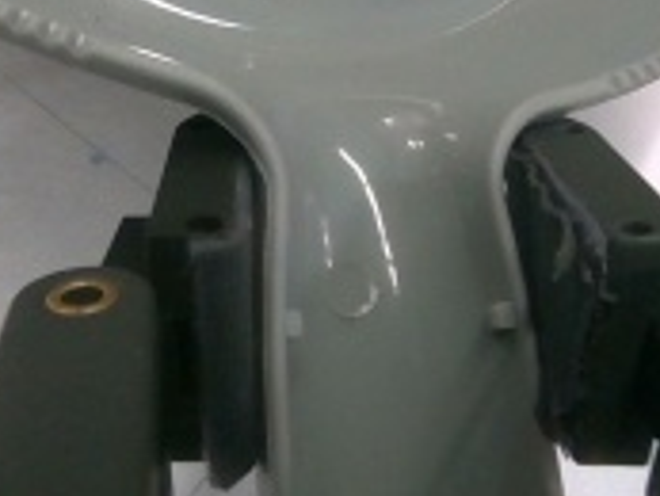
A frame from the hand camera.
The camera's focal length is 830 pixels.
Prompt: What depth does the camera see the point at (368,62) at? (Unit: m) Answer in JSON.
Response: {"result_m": 0.116}

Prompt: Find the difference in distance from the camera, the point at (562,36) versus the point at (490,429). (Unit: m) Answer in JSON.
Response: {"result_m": 0.033}

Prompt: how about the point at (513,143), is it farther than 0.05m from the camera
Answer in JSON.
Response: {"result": true}

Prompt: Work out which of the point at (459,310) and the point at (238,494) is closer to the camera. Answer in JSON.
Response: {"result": "point at (459,310)"}

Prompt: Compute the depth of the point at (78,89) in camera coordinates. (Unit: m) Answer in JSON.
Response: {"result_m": 0.154}

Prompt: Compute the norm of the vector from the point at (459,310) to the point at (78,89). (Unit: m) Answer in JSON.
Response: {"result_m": 0.093}

